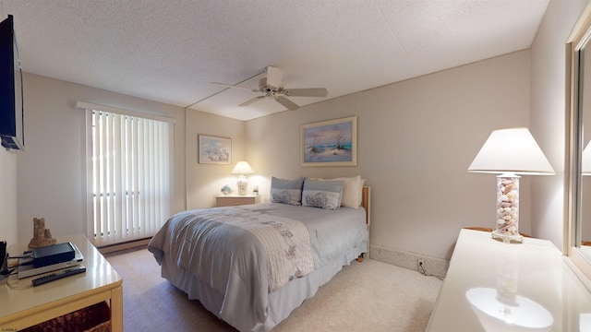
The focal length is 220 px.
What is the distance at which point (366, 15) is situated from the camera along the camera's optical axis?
1.64 m

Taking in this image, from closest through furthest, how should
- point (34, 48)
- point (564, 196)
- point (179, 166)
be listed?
point (564, 196) → point (34, 48) → point (179, 166)

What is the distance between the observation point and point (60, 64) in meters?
2.38

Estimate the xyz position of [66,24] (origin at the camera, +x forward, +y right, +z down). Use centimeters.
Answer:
(173, -182, -113)

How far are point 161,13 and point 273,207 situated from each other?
2277 mm

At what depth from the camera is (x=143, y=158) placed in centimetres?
349

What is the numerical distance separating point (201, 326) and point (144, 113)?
3.15 m

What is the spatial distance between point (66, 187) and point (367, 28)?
13.0 feet

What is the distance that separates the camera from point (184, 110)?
3969mm

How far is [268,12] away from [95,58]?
1992 mm

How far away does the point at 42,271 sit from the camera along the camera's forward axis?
1.00 m

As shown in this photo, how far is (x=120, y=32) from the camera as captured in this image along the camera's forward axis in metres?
1.85

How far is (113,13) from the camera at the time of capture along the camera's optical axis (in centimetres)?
163

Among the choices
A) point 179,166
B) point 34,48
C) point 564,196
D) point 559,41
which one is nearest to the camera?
point 564,196

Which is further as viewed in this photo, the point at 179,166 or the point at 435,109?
the point at 179,166

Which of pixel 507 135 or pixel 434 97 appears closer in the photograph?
pixel 507 135

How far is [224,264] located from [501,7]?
2765 millimetres

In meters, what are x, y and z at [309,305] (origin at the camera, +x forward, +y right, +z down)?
(2.00, 0.13, 1.29)

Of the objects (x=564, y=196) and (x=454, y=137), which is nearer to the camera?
(x=564, y=196)

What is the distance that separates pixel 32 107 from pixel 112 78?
94 cm

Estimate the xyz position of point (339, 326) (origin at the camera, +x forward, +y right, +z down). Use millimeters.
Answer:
(1731, 350, 1284)

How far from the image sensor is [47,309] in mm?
799

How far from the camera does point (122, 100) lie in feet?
10.7
